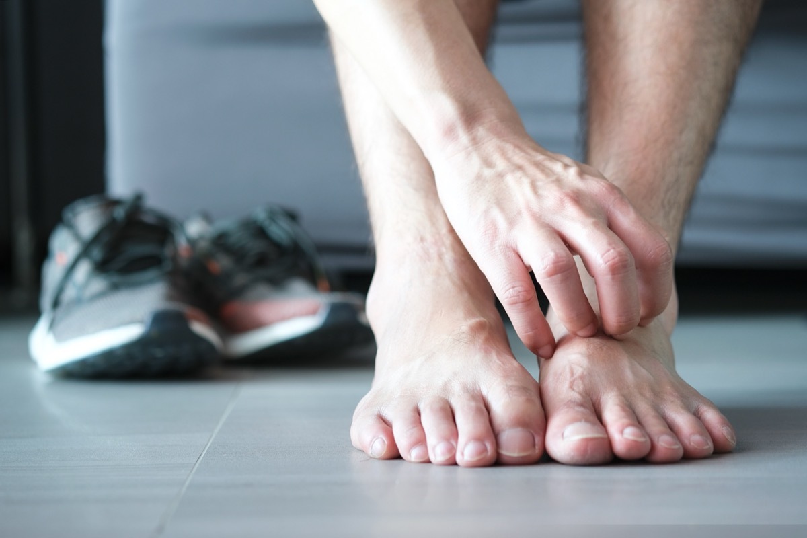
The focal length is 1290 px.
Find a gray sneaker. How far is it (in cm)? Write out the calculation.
Position in the image: (117, 296)
Edge pixels: (78, 201), (149, 375)
Apparent span = sqrt((149 - 78)^2 + (375 - 201)^2) = 188 px
Real span: about 12.8 cm
Distance = focal length * real span / apparent span = 1290 * 12.8 / 188 = 87.8 cm
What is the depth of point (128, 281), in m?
0.901
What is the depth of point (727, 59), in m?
0.751
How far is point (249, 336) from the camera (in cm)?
91.6
